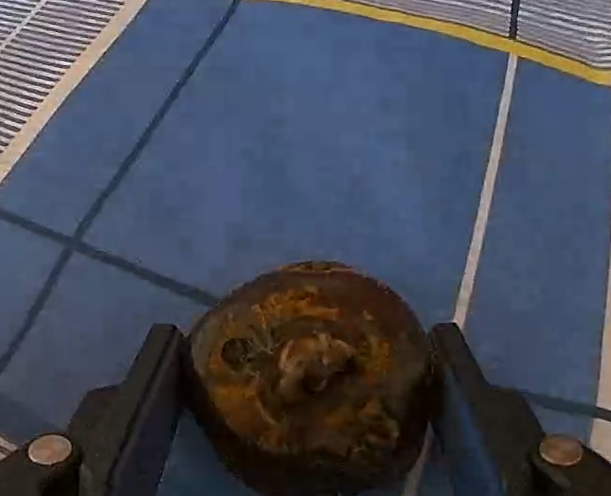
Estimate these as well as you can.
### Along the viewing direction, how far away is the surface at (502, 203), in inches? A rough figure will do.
Roughly 6 in.

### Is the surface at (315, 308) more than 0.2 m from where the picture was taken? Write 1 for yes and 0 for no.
0

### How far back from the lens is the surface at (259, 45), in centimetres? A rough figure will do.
It's about 18 cm away.

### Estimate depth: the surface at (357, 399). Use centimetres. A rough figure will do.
Maybe 10 cm.

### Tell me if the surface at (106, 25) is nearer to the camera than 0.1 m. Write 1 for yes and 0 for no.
0

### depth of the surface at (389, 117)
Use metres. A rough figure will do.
0.16 m, roughly.

